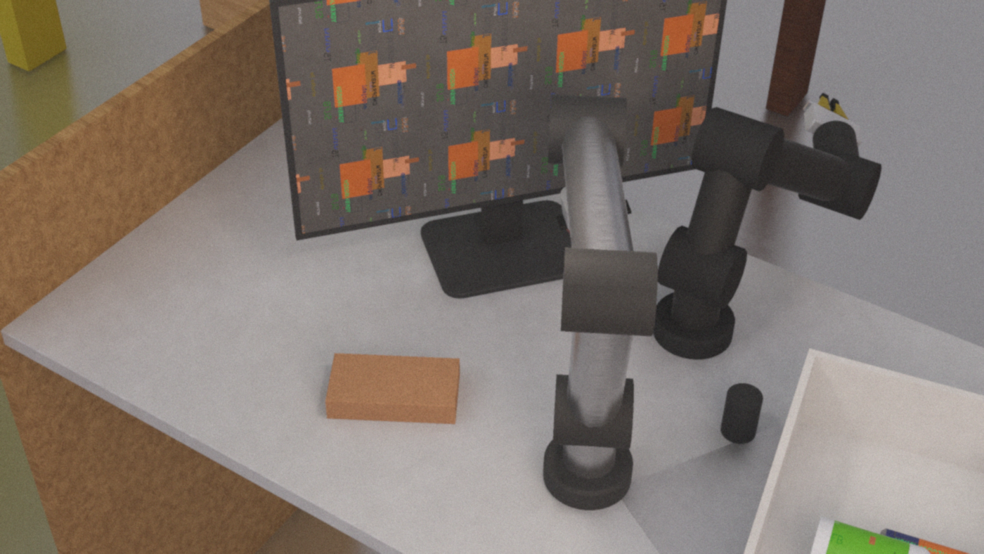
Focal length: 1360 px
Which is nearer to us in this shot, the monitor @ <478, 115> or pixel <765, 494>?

pixel <765, 494>

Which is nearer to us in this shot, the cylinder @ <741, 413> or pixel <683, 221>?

the cylinder @ <741, 413>

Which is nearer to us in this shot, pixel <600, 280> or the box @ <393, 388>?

pixel <600, 280>

